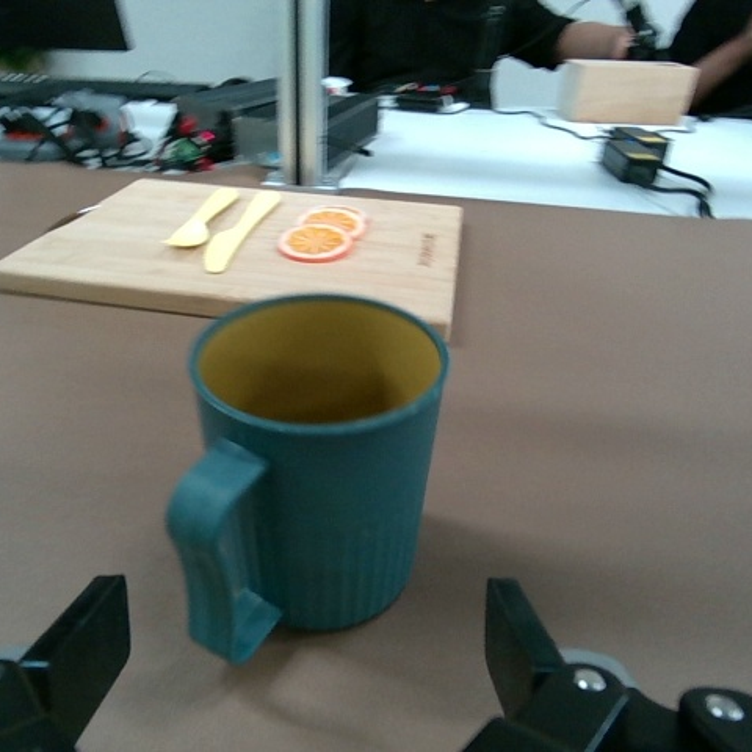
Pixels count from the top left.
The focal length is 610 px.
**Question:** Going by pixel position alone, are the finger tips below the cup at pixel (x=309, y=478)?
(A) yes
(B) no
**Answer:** (A) yes

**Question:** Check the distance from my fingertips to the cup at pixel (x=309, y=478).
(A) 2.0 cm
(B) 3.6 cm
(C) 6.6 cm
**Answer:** (B) 3.6 cm

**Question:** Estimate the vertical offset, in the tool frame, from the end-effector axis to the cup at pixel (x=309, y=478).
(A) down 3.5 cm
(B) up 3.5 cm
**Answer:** (B) up 3.5 cm

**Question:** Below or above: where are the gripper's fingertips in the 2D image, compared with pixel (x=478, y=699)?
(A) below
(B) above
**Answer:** (B) above

